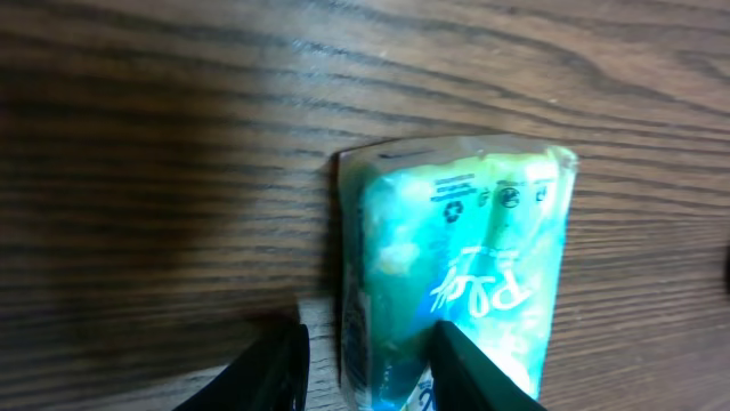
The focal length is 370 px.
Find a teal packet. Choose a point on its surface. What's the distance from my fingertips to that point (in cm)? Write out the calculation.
Where the fingertips would meet: pixel (362, 337), depth ≈ 9.5 cm
Teal packet: pixel (454, 201), depth ≈ 8.2 cm
Ahead = object depth − fingertip depth = 8.2 − 9.5 = -1.3 cm
Right of the fingertips ≈ 2.1 cm
Down from the fingertips ≈ -3.5 cm
Distance = √(ahead² + right² + down²) = √((-1.3)² + 2.1² + (-3.5)²) = 4.3 cm
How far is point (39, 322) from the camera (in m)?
0.078
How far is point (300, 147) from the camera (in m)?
0.088
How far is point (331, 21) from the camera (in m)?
0.083
